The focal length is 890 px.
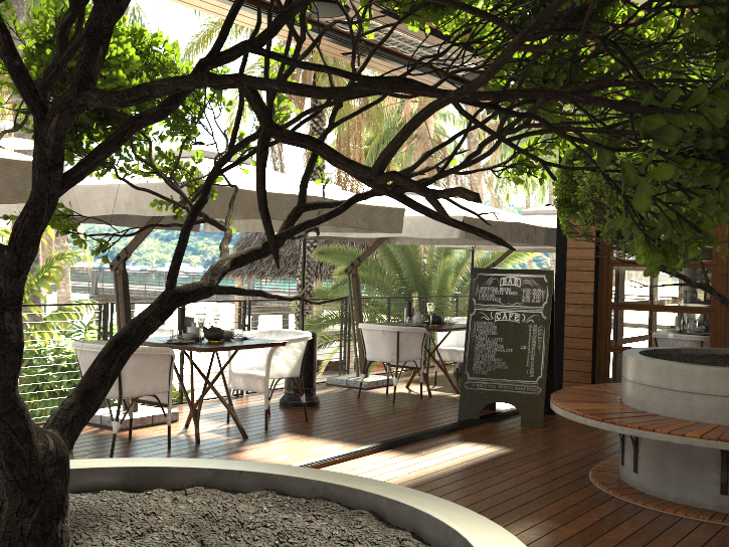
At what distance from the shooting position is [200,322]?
268 inches

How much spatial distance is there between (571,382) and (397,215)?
3240mm

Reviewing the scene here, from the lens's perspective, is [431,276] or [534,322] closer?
[534,322]

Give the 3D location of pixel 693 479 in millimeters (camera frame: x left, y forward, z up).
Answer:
(-1946, 5259, -1216)

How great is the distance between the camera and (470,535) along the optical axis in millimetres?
1801

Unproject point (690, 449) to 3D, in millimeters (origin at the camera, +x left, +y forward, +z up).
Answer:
(-1934, 5275, -1047)

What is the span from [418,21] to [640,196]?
69.0 inches

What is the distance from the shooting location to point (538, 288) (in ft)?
26.8

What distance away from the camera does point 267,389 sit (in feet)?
24.2

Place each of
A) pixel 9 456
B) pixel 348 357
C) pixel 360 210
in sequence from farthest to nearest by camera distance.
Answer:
1. pixel 348 357
2. pixel 360 210
3. pixel 9 456

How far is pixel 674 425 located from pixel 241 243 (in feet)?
75.8

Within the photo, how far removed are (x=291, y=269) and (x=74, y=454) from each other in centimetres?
1916

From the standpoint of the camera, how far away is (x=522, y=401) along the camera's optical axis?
7.93 meters

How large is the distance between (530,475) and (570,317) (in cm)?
364

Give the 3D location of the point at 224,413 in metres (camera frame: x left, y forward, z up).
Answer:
(1.27, 8.11, -1.27)

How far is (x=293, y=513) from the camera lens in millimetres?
2082

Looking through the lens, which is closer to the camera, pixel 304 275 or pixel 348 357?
pixel 304 275

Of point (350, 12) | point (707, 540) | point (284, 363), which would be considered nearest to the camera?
point (707, 540)

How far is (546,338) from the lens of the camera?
8.01 m

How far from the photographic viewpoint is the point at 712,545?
180 inches

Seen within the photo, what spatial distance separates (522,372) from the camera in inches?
315

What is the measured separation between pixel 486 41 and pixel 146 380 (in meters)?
4.74

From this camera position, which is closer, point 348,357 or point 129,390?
point 129,390
